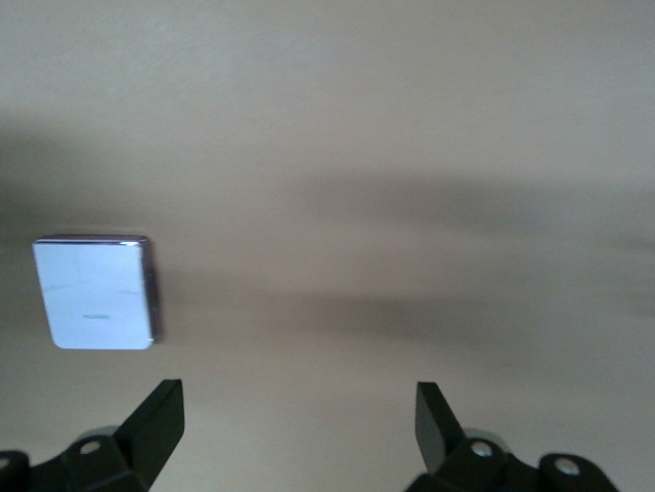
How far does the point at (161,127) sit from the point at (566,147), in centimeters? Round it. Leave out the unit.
27
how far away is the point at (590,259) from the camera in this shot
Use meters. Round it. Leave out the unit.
0.28
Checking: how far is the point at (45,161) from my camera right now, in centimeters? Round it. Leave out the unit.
27
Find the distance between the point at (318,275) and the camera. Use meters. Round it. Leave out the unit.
0.29
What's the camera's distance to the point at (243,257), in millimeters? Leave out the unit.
289
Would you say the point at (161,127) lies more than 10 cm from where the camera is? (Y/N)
Y.
